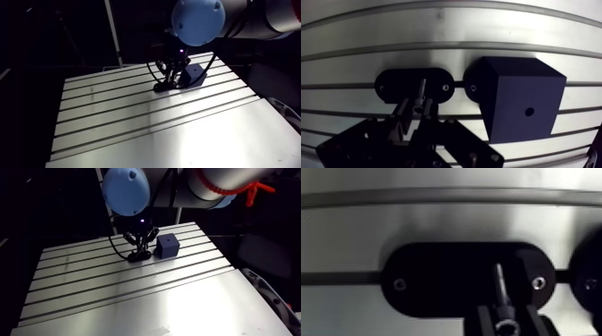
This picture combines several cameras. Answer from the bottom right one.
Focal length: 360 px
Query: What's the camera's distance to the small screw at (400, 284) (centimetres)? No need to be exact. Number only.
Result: 21
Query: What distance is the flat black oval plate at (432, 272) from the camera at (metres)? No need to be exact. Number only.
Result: 0.21
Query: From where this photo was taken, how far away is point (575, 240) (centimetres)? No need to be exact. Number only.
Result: 21
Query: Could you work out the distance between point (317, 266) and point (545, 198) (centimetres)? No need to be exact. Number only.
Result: 15
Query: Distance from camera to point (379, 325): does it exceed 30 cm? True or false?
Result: False
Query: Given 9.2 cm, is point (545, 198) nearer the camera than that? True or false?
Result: False
